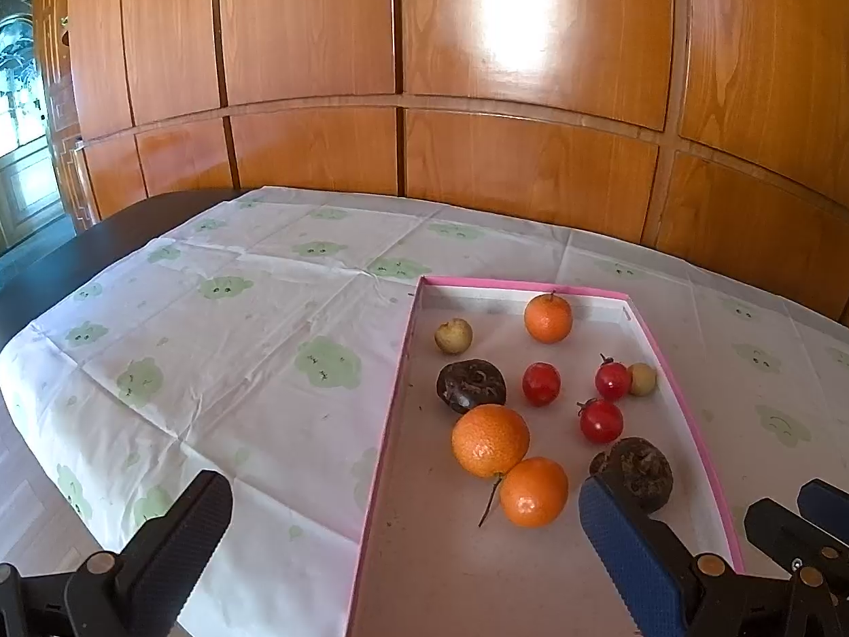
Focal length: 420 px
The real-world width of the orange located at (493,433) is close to 3.9 cm.
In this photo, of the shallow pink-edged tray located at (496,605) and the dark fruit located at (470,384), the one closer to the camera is the shallow pink-edged tray.
